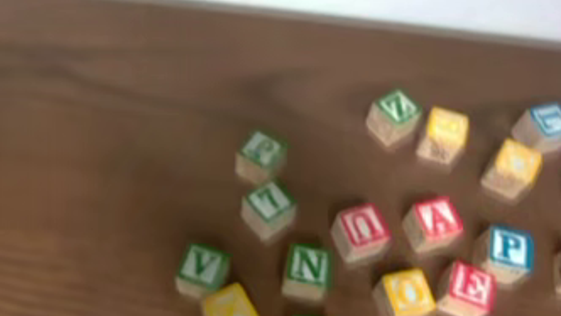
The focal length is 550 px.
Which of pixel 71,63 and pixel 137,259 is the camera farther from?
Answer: Pixel 71,63.
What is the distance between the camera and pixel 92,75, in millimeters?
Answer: Approximately 497 millimetres.
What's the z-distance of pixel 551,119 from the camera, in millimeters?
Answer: Approximately 483 millimetres.
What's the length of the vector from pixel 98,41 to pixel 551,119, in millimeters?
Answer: Approximately 404 millimetres.
